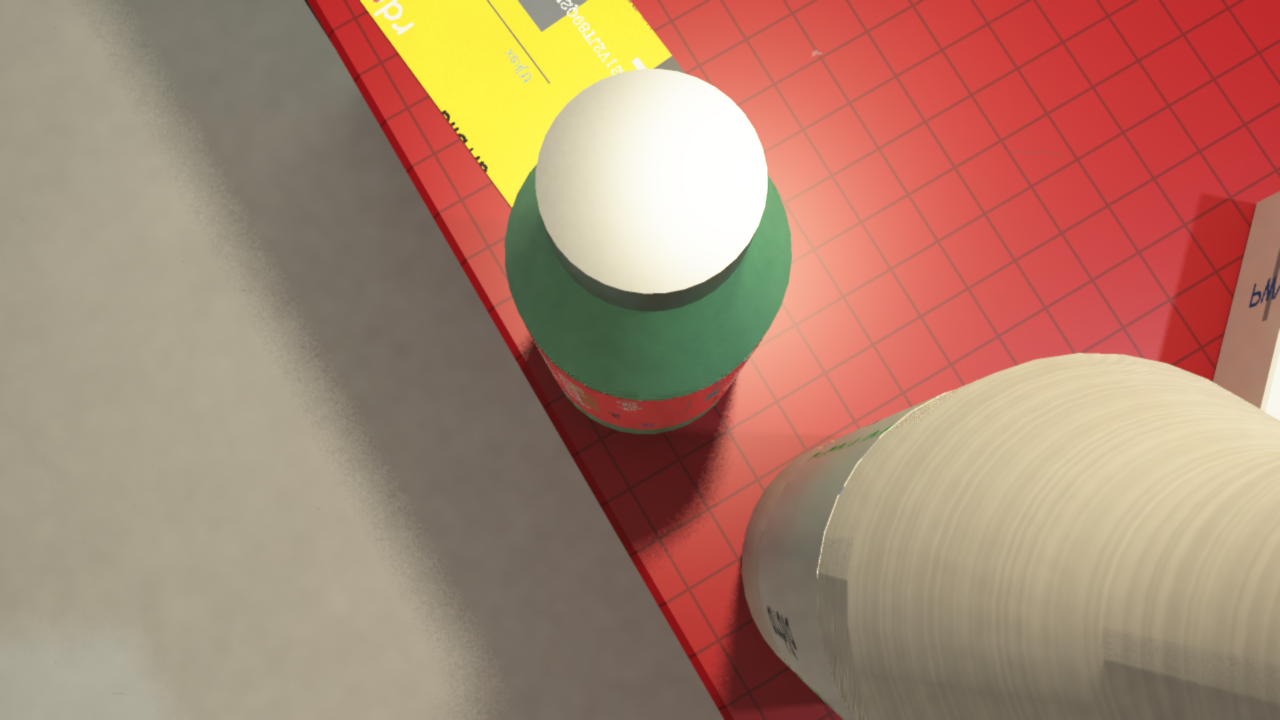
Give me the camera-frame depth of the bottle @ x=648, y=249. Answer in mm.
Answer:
150 mm
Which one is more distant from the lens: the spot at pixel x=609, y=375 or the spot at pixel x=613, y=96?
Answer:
the spot at pixel x=609, y=375
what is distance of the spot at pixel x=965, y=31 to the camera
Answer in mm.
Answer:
290 mm
